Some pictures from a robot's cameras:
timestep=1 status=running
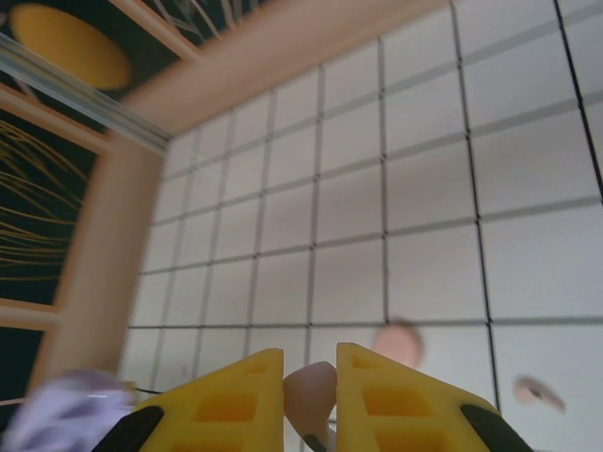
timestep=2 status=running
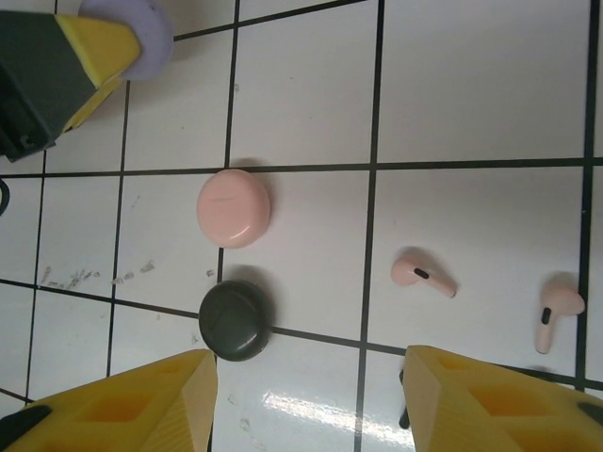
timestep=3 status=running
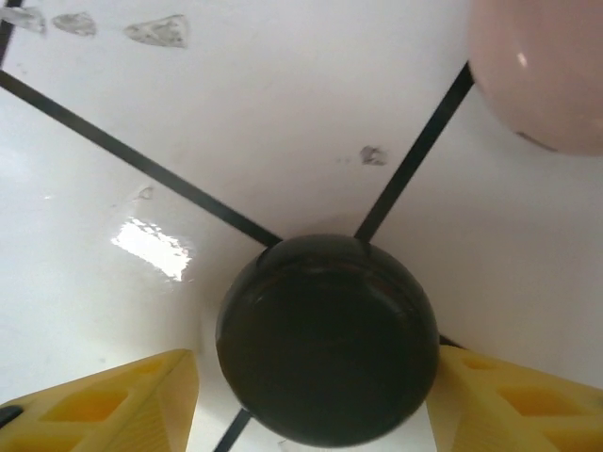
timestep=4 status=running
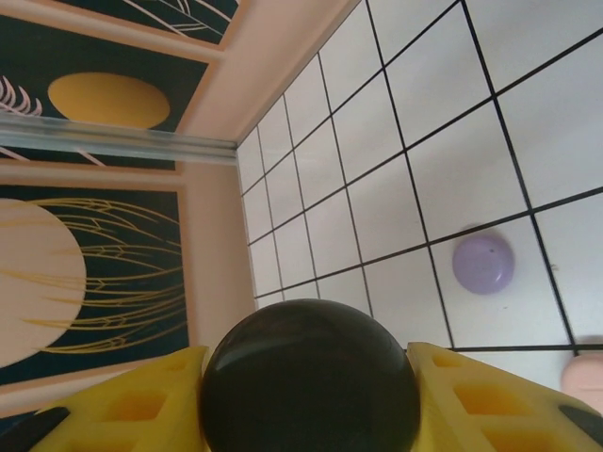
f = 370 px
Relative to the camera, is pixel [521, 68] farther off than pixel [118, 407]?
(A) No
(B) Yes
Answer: (B)
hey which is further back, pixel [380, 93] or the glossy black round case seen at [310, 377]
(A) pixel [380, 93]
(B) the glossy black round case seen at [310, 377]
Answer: (A)
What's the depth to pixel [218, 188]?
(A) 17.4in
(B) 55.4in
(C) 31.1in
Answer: (C)
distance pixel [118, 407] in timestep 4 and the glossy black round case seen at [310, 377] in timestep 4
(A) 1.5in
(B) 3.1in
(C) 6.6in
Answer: (A)
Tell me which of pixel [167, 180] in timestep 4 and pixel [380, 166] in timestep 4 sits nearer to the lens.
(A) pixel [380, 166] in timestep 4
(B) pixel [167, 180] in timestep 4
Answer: (A)
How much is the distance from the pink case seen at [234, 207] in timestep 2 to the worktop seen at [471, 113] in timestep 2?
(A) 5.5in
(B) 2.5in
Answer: (A)
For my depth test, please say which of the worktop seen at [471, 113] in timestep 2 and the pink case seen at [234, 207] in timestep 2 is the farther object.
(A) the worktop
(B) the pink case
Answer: (B)
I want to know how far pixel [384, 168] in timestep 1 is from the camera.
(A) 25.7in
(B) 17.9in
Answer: (B)
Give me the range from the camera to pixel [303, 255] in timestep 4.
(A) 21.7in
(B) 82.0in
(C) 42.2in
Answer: (A)
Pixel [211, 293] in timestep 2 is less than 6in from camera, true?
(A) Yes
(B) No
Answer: (B)
